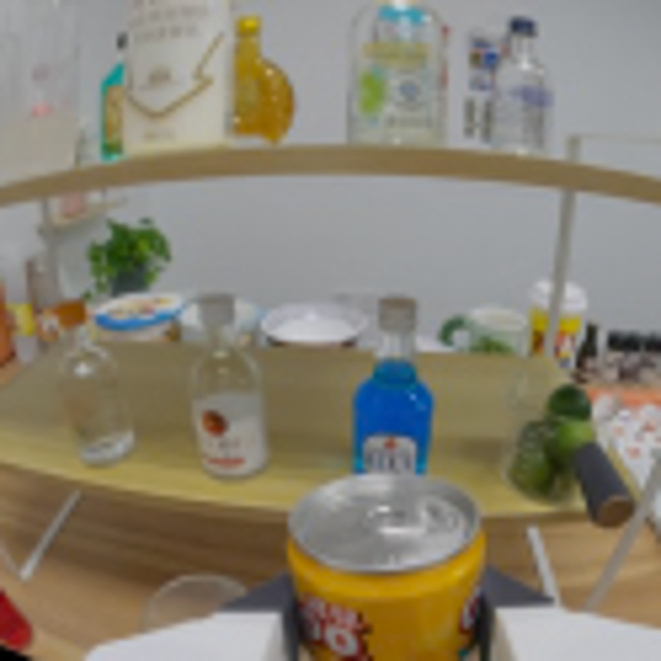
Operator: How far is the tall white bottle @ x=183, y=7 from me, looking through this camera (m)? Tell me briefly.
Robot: Somewhere near 0.152 m.
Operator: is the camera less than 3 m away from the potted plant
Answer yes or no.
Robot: Yes.
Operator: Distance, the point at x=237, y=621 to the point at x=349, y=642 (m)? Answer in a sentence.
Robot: My estimate is 0.027 m.
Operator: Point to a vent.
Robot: I'd need a view that shows the vent, and this one doesn't.
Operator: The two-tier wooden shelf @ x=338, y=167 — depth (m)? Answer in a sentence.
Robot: It's 0.158 m away.
